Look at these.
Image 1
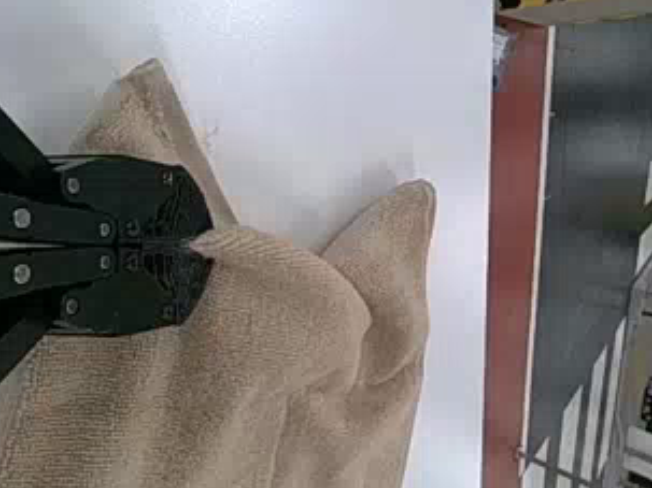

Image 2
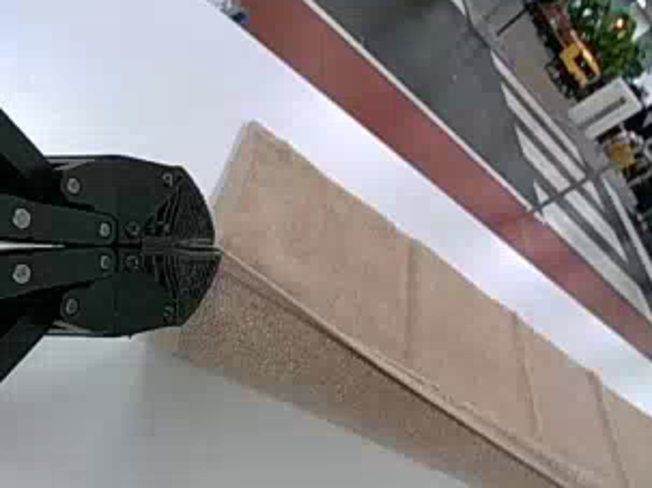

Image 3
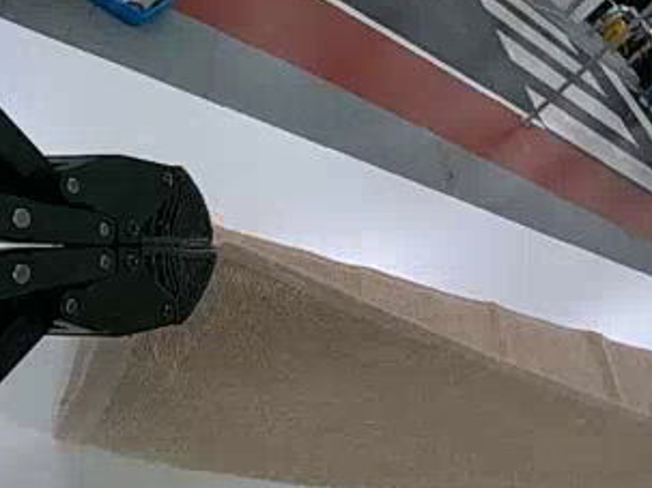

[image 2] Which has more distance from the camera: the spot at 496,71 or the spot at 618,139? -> The spot at 618,139
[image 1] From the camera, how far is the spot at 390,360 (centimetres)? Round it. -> 35 cm
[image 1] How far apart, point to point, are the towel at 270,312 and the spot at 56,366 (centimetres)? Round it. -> 10 cm
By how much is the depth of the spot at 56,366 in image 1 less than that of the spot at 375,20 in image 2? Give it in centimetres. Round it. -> 328 cm
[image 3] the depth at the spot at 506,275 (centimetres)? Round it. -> 58 cm
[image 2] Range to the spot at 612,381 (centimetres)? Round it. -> 69 cm
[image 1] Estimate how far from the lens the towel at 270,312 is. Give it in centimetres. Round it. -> 26 cm
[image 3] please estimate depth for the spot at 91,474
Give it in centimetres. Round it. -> 26 cm
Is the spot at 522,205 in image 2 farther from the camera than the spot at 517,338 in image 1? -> Yes
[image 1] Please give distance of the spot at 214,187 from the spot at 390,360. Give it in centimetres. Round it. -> 19 cm
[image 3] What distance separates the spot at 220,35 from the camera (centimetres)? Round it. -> 200 cm
